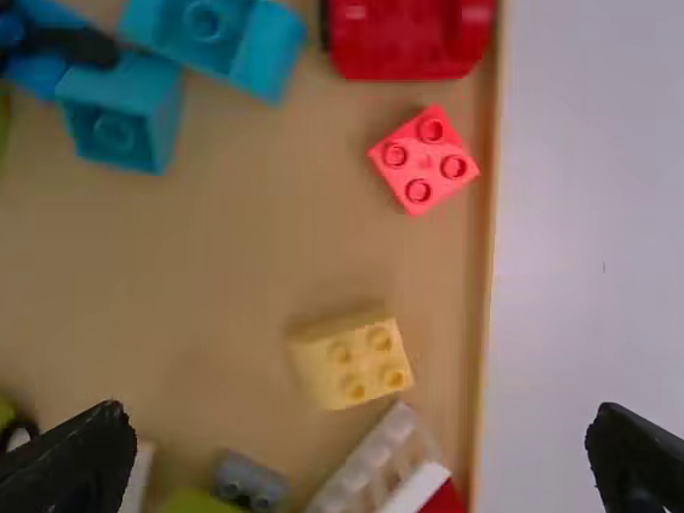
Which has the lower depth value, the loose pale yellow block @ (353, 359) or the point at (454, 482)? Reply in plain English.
Looking at the loose pale yellow block @ (353, 359) and the point at (454, 482), what sits nearer the lens is the loose pale yellow block @ (353, 359).
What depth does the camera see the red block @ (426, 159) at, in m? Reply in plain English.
The camera is separated from the red block @ (426, 159) by 0.180 m.
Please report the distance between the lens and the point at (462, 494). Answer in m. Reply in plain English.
Along the camera's viewing axis, the point at (462, 494) is 0.233 m out.
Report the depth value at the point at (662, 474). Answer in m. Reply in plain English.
The z-distance from the camera to the point at (662, 474) is 0.071 m.
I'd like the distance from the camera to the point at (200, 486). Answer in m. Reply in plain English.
The depth of the point at (200, 486) is 0.227 m.
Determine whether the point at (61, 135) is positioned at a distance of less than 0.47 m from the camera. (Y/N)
Y
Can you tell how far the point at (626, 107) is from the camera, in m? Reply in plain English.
The range from the camera to the point at (626, 107) is 0.198 m.
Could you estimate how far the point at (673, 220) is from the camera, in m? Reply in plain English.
The z-distance from the camera to the point at (673, 220) is 0.209 m.
